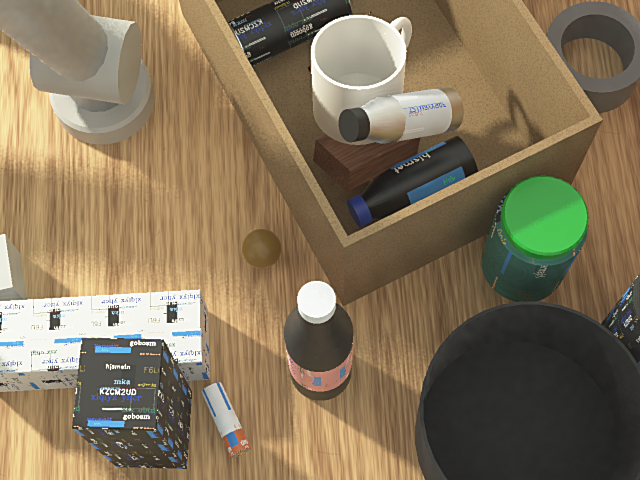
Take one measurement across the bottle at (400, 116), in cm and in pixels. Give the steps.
Real size ~ 4.2 cm
Edge pixels: (397, 94), (404, 139)
Apparent size = sqrt((404 - 397)**2 + (139 - 94)**2) = 46 px
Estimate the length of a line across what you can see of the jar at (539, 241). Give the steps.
Real size ~ 8.0 cm
Edge pixels: (494, 218), (574, 259)
Apparent size = sqrt((574 - 494)**2 + (259 - 218)**2) = 90 px
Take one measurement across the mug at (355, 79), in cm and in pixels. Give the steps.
Real size ~ 8.5 cm
Edge pixels: (312, 77), (403, 82)
Apparent size = sqrt((403 - 312)**2 + (82 - 77)**2) = 91 px
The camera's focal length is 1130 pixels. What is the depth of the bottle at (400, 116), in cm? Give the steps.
Distance from the camera = focal length * real size / apparent size = 1130 * 4.2 / 46 = 103.2 cm
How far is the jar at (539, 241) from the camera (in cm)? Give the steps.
Distance from the camera = focal length * real size / apparent size = 1130 * 8.0 / 90 = 100.4 cm
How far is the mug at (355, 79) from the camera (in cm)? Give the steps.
Distance from the camera = focal length * real size / apparent size = 1130 * 8.5 / 91 = 105.5 cm
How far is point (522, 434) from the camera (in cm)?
106.8
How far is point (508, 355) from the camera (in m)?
1.095
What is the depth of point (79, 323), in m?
1.044
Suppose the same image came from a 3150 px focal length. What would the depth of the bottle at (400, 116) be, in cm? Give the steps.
Distance from the camera = focal length * real size / apparent size = 3150 * 4.2 / 46 = 287.6 cm
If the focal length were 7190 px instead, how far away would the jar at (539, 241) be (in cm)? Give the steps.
Distance from the camera = focal length * real size / apparent size = 7190 * 8.0 / 90 = 639.1 cm
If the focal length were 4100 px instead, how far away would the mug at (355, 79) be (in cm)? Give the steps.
Distance from the camera = focal length * real size / apparent size = 4100 * 8.5 / 91 = 383.0 cm
